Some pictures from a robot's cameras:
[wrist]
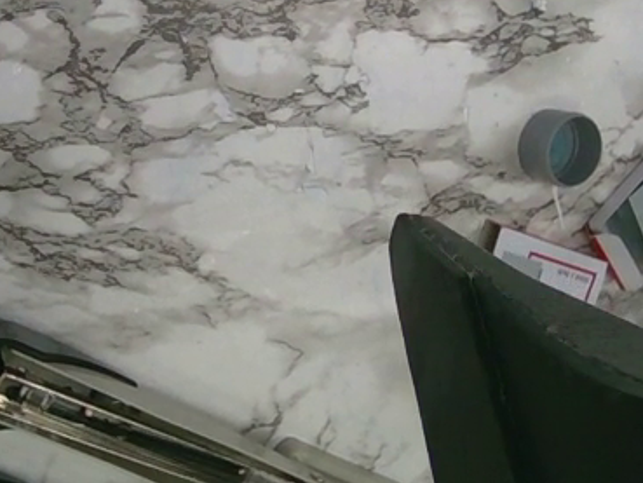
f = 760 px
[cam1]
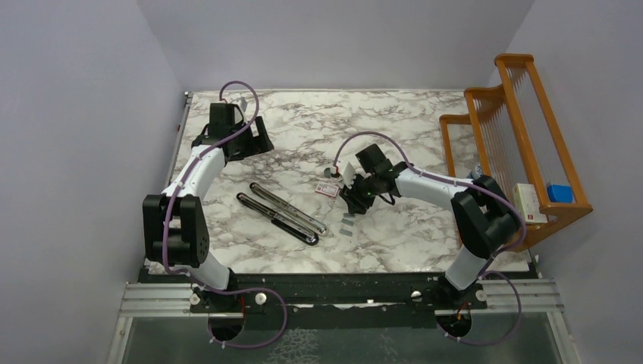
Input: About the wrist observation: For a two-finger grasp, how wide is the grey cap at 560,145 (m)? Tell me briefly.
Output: About 0.036 metres, judging by the image.
